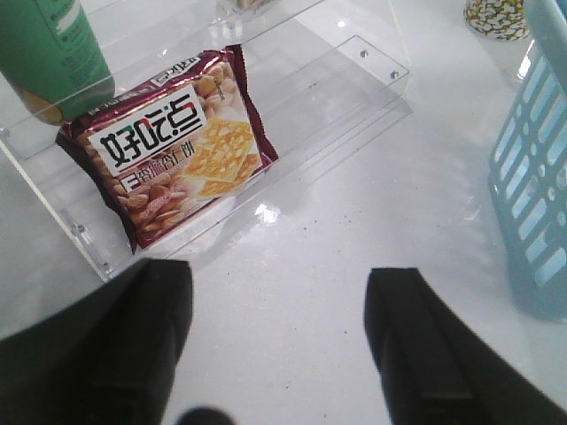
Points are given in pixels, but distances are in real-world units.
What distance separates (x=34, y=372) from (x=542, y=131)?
327 millimetres

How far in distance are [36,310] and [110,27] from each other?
0.347 m

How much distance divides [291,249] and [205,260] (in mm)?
74

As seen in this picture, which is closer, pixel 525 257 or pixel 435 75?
pixel 525 257

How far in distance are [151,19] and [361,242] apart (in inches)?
15.08

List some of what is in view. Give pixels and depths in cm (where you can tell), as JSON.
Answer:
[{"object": "clear acrylic shelf", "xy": [354, 97]}, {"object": "maroon cracker packet", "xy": [168, 146], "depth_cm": 32.0}, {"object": "green tube", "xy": [49, 53], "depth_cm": 27.2}]

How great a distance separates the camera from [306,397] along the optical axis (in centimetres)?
31.3

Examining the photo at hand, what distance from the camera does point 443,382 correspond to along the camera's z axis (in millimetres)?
75

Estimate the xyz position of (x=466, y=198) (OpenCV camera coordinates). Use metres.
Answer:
(0.167, 0.005, 0.400)

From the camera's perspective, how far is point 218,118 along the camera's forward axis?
33.7 cm

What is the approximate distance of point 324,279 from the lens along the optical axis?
1.176 ft

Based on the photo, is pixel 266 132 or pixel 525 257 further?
pixel 266 132

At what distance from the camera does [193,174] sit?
1.137 feet

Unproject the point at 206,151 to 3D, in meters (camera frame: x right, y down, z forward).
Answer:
(-0.061, -0.033, 0.344)

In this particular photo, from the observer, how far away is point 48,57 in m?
0.273

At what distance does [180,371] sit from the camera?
0.324m

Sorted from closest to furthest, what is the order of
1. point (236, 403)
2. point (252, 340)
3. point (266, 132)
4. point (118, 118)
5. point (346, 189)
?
point (118, 118) < point (236, 403) < point (252, 340) < point (346, 189) < point (266, 132)

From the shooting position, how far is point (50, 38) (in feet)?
0.869
